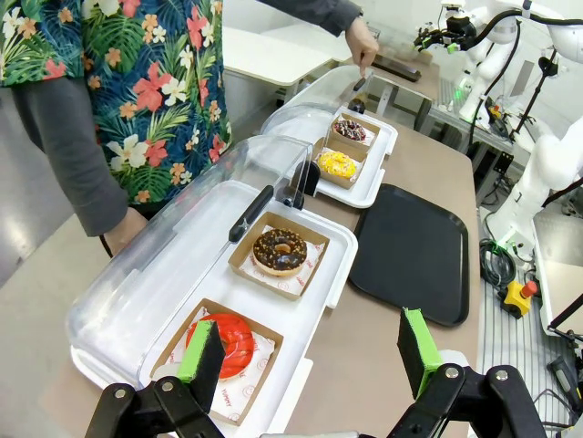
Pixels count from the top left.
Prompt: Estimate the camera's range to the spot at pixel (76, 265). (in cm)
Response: 147.7 centimetres

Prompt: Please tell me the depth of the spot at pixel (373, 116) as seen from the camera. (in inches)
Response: 43.4 inches

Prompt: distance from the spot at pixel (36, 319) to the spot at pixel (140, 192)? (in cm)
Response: 131.6 centimetres

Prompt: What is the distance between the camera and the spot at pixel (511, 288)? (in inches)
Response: 31.1 inches

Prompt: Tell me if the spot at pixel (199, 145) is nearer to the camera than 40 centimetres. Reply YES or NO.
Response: NO

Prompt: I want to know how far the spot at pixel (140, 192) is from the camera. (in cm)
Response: 51.8 centimetres

